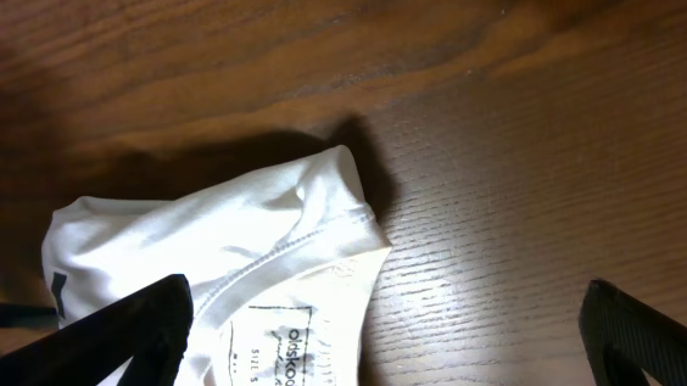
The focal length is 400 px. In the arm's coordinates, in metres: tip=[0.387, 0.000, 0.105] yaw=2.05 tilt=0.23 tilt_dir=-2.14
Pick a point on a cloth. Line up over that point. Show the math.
Cloth: pixel (272, 239)
Where the gripper would land: (412, 181)
Gap right in the picture ≈ -0.062 m
Gap up in the picture ≈ -0.020 m
Picture right, in the arm's axes = (cos(yaw), sin(yaw)) = (cos(2.05), sin(2.05)) = (-0.461, 0.887)
Picture up, in the arm's axes = (-sin(yaw), cos(yaw)) = (-0.887, -0.461)
Move = gap right × picture right + gap up × picture up = -0.062 × (-0.461, 0.887) + (-0.020) × (-0.887, -0.461) = (0.046, -0.046) m
Target = tip + move = (0.387, 0.000) + (0.046, -0.046) = (0.433, -0.046) m
Length of the move = √(0.046² + (-0.046)²) = 0.065 m
Lined up before moving (within 0.02 m)? 0.065 ≥ 0.02, so no
